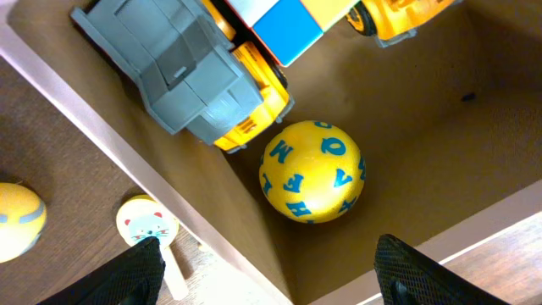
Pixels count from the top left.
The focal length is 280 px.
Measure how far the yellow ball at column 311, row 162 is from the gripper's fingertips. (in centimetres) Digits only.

7.3

